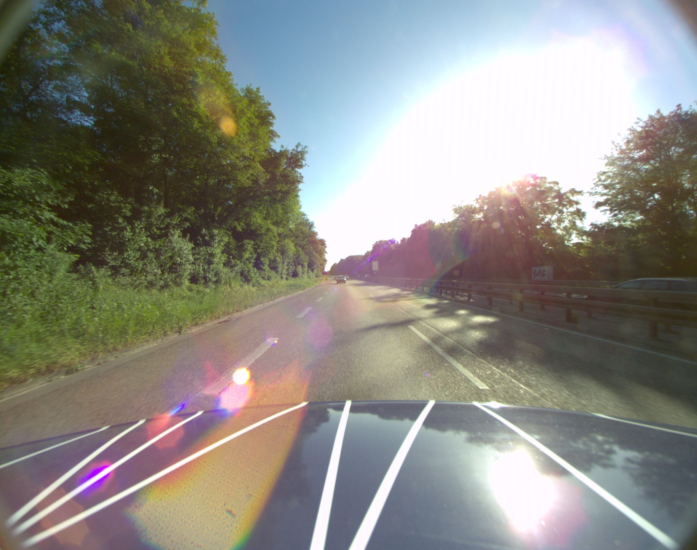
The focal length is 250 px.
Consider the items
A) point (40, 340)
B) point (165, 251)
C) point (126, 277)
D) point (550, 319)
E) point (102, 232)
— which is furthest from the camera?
point (165, 251)

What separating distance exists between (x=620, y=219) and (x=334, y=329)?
26.3m

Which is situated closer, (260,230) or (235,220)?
(235,220)

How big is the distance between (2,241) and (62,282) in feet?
6.17

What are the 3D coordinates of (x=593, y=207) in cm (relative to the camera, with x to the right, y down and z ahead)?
(2202, -606, 2225)

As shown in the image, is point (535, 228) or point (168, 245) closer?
point (168, 245)

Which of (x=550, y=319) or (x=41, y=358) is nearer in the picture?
(x=41, y=358)

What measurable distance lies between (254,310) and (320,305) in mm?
3496

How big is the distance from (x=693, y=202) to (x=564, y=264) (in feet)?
49.8

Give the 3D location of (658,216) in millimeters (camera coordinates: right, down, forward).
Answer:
(20571, -3850, 16386)

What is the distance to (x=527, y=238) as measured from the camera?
31.3 m

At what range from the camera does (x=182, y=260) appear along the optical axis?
13699 mm

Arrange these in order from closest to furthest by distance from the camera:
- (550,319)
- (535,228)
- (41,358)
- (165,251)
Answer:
(41,358) < (550,319) < (165,251) < (535,228)

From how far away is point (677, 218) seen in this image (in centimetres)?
1549

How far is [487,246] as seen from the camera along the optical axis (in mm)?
36149

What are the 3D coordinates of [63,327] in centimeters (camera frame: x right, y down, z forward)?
(-564, 104, 487)

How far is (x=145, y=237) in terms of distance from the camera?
11.9 m

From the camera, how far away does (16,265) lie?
20.5ft

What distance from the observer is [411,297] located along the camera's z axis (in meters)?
16.7

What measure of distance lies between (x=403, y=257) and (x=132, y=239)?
226 ft

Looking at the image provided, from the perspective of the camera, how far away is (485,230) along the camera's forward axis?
116ft

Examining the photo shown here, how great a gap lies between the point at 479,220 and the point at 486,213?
540 cm

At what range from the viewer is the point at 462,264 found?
49.7 meters
